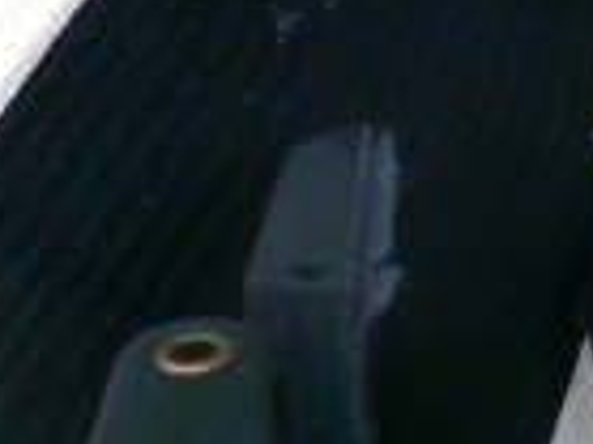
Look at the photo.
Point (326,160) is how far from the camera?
8.5 centimeters
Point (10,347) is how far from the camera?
10.2 centimeters
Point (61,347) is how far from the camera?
10.3 centimeters
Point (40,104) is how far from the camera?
11.4 centimeters
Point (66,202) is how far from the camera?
10.9 centimeters
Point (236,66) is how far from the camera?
11.8 centimeters
